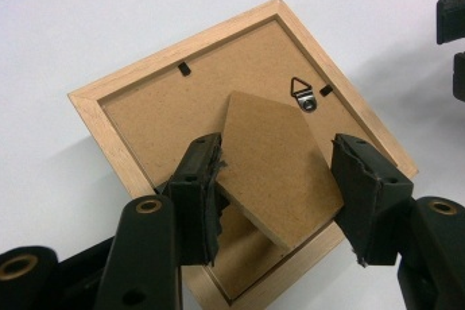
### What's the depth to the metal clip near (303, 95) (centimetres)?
14.6

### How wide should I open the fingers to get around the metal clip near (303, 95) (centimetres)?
1.1

